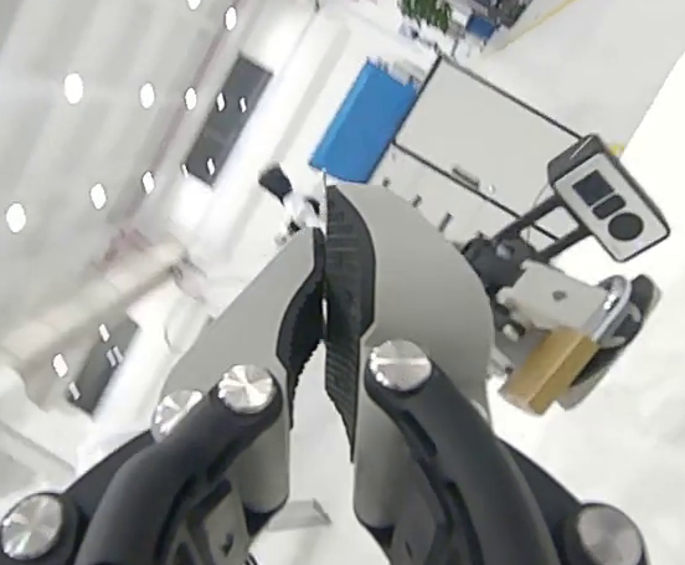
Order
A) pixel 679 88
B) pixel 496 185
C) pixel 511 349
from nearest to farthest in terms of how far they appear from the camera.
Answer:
pixel 511 349 → pixel 679 88 → pixel 496 185

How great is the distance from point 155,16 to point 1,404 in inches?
146.48

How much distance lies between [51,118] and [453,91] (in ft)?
12.760

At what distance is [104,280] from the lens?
248.69 inches

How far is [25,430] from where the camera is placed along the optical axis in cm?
482.9

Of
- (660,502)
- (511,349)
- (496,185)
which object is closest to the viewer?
(511,349)

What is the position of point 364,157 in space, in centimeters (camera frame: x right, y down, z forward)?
(10.8, -51.0, 231.9)

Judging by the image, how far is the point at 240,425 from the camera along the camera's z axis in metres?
0.080

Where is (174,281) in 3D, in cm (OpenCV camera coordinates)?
(-188.2, -5.6, 678.3)

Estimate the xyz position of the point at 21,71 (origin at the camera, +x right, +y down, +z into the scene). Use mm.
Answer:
(-2373, -1591, 4093)

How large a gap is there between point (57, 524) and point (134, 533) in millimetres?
11

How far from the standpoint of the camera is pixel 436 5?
19.277 feet

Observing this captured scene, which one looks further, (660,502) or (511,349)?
(660,502)

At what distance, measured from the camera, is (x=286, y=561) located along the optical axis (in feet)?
14.809

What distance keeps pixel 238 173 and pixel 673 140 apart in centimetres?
629.0

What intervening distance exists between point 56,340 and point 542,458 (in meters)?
5.833

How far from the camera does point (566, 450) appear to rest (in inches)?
19.60

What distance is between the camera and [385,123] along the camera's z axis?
2299mm

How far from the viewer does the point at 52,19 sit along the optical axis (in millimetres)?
4113

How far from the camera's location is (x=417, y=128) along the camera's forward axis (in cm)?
213.2

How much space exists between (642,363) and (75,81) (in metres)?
5.184

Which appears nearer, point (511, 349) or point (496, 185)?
point (511, 349)
